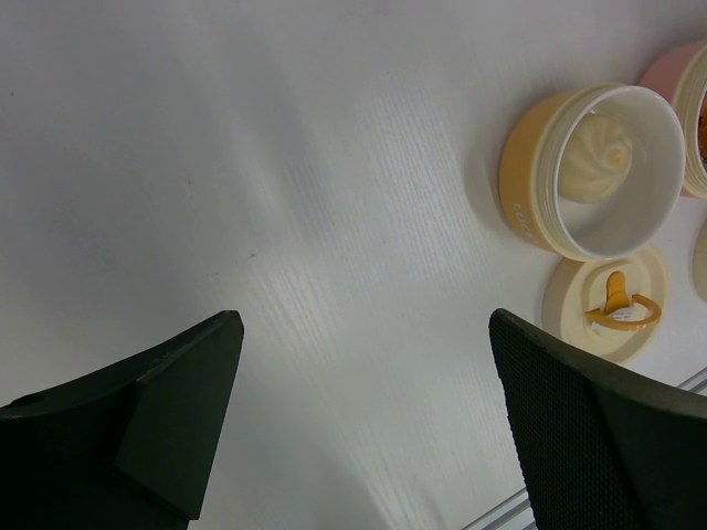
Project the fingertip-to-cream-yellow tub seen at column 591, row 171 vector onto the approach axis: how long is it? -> About 14.5 cm
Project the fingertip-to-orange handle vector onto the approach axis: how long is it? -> About 12.0 cm
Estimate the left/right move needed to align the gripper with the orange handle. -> 19.8 cm right
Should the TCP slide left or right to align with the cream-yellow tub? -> Right
